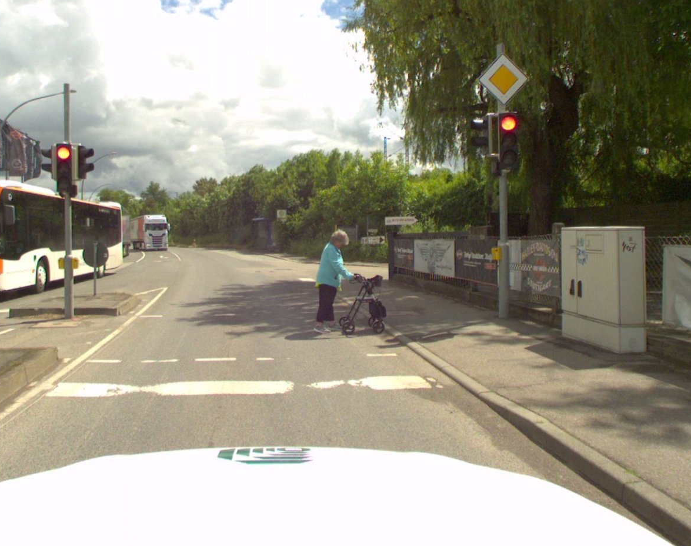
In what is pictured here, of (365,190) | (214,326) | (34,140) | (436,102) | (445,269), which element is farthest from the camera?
(365,190)

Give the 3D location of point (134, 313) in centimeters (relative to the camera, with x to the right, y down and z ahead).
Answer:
(-415, 78, 1070)

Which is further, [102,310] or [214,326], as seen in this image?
[102,310]

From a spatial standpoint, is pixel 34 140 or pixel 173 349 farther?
pixel 34 140

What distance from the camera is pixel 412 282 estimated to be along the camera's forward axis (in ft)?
51.2

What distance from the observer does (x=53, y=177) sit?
31.2ft

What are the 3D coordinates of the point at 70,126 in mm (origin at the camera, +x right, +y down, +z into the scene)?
(-5093, -2664, 9699)

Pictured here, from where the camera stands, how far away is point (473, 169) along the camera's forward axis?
22030mm

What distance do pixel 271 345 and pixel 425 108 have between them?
37.2ft

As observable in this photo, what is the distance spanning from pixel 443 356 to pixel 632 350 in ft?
6.34

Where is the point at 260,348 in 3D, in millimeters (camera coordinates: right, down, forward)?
(-1202, 997, 7674)

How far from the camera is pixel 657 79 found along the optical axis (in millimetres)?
15536

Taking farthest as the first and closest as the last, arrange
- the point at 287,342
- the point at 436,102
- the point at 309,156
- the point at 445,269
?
the point at 309,156, the point at 436,102, the point at 445,269, the point at 287,342

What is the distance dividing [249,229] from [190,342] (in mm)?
53185

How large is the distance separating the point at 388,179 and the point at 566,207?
14.7 metres

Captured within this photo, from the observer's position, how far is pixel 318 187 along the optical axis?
41.4m

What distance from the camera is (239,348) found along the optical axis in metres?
7.51

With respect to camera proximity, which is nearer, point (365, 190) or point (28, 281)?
point (28, 281)

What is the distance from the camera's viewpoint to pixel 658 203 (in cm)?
1899

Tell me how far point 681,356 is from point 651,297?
2.28 feet

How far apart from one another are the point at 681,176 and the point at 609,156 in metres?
2.77

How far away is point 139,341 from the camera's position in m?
7.94

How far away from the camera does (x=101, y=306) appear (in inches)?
404
